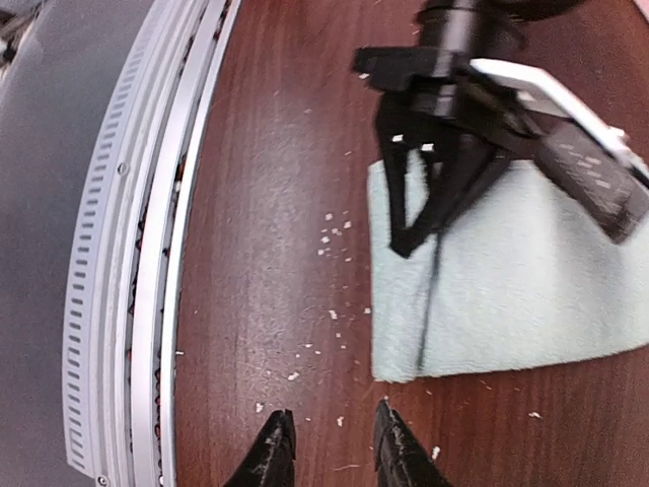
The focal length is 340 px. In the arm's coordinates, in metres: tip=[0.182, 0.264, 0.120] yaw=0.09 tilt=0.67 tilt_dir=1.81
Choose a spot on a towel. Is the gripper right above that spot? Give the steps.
Towel: pixel (523, 286)
Going straight down, the gripper lands at: (356, 374)
Error right in the picture ≈ 0.102 m
Error up in the picture ≈ 0.046 m
Picture right, in the arm's axes = (cos(yaw), sin(yaw)) = (cos(0.09), sin(0.09)) = (0.996, 0.090)
Picture up, in the arm's axes = (-sin(yaw), cos(yaw)) = (-0.090, 0.996)
Move = error right × picture right + error up × picture up = 0.102 × (0.996, 0.090) + 0.046 × (-0.090, 0.996) = (0.097, 0.055) m
New position = tip + move = (0.182, 0.264) + (0.097, 0.055) = (0.279, 0.319) m
Length of the move = √(0.097² + 0.055²) = 0.112 m
Lined up (within 0.02 m)? 0.112 ≥ 0.02, so no
